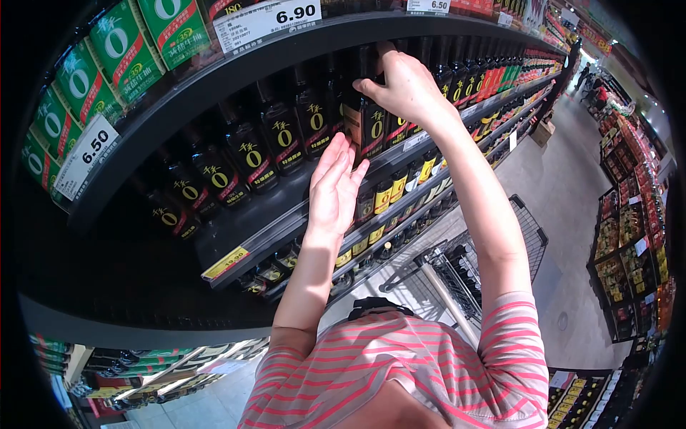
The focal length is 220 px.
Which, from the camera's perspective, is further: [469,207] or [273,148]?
[273,148]

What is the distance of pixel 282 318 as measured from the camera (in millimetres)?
348

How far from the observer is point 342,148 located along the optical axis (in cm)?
34.2

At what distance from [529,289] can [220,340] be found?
2.022 feet

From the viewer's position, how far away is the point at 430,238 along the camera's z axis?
152.1cm

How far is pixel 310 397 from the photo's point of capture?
0.186 meters

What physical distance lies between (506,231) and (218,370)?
108.9 cm

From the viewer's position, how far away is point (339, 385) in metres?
0.201

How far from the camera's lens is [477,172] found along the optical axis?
0.222 meters

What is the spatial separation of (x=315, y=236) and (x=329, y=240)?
0.021m

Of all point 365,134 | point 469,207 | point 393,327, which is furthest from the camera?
point 365,134

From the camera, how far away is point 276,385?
8.07 inches

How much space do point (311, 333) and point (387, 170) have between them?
0.355m

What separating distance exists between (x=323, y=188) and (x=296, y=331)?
0.807ft

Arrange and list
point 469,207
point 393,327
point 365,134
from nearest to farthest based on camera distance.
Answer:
1. point 469,207
2. point 393,327
3. point 365,134

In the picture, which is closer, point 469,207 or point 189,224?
point 469,207

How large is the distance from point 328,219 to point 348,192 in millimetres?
61

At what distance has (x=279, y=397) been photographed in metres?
0.184

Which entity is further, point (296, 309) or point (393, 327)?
point (296, 309)

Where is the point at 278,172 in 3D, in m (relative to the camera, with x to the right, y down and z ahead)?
(-0.132, -0.105, 0.402)

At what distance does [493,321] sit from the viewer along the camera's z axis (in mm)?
199

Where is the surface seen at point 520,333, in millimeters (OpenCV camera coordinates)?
(187, 115, 159)

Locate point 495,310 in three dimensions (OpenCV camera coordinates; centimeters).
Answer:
(17.7, 10.1, 20.4)
